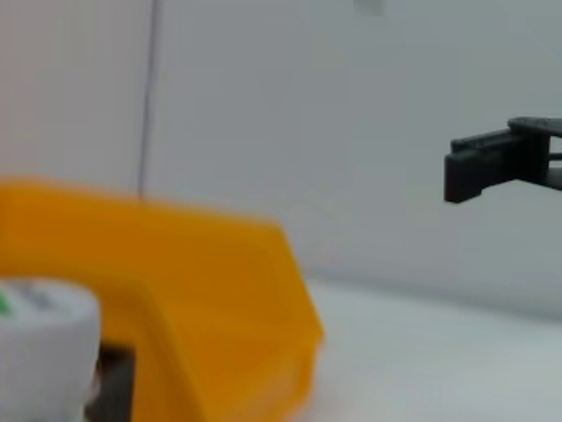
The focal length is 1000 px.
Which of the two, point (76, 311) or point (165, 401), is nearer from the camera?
point (76, 311)

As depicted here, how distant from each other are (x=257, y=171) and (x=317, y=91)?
0.302 feet

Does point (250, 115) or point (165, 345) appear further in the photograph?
point (250, 115)

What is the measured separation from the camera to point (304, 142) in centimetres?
87.6

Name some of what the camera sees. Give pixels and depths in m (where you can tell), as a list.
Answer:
- yellow bin (158, 298)
- bottle cap (17, 329): 0.194 m

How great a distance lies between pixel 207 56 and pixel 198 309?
14.70 inches

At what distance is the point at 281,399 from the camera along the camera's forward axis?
1.697 ft

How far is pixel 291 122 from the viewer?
876mm

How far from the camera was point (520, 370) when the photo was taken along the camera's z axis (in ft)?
2.296

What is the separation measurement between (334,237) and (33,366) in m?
0.693

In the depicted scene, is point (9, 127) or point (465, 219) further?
point (465, 219)

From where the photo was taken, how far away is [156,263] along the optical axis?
575mm

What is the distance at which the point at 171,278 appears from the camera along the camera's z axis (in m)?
0.572

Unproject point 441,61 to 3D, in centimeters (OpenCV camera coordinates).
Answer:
(13.4, -12.6, 82.9)

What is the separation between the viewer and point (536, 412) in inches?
24.74

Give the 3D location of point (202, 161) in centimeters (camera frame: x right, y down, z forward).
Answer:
(-7.0, -4.5, 90.7)

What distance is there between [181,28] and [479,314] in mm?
360

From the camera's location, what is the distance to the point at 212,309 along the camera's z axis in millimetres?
566
